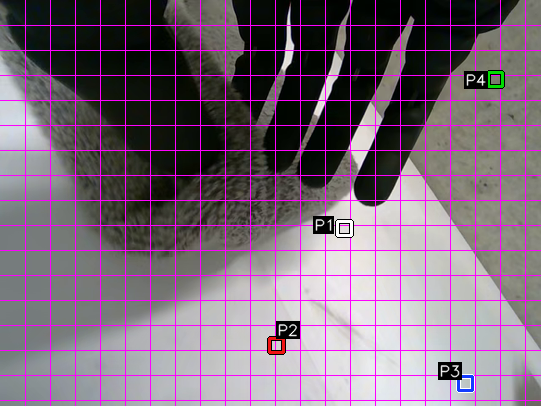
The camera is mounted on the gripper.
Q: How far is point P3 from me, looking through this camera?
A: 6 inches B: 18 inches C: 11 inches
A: C
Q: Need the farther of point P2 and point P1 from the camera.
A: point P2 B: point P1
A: B
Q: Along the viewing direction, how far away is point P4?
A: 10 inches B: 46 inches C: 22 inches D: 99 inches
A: C
